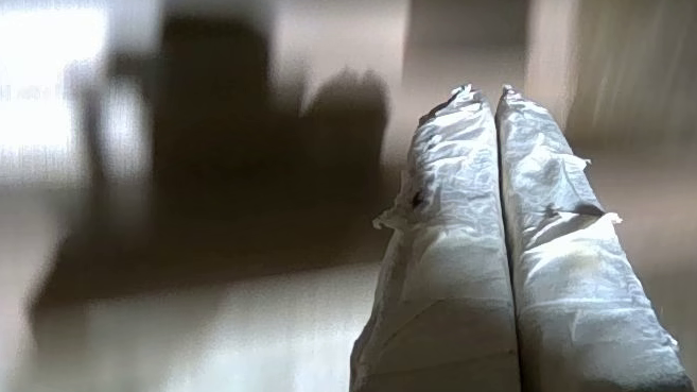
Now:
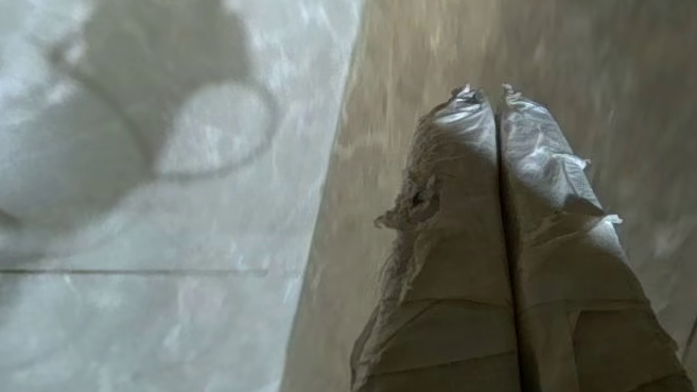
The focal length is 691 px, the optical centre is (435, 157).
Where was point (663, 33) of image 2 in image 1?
out of view
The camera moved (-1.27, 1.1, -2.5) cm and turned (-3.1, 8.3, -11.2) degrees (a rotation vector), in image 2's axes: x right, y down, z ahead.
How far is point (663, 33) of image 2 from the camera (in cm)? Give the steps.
Same point in image 1: out of view, so can't triangulate
Estimated depth ~ 36.3 cm
